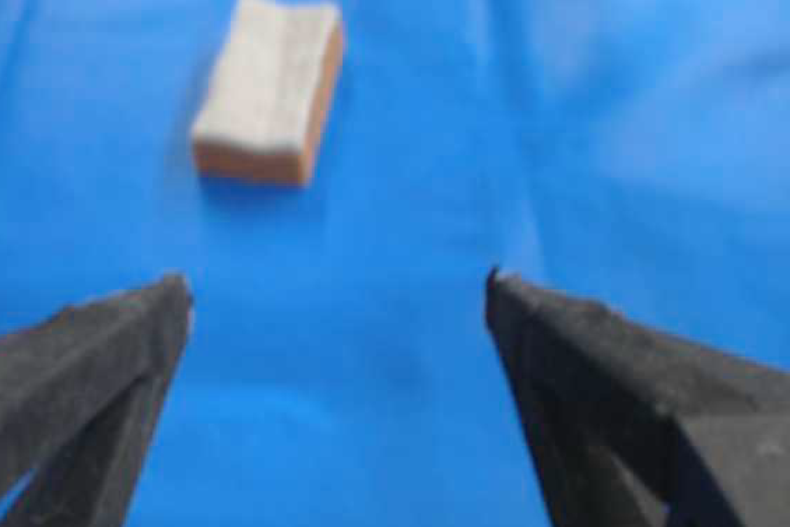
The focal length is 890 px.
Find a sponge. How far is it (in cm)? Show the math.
Position in the image: (269, 67)
Endpoints: (210, 75), (332, 105)
Apparent span = sqrt((332 - 210)^2 + (105 - 75)^2) = 126 px
Physical span: about 6.5 cm
Depth = focal length * physical span / apparent span = 890 * 6.5 / 126 = 45.9 cm
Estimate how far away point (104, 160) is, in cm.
44.2
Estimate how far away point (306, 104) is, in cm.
42.8
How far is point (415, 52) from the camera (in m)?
0.492
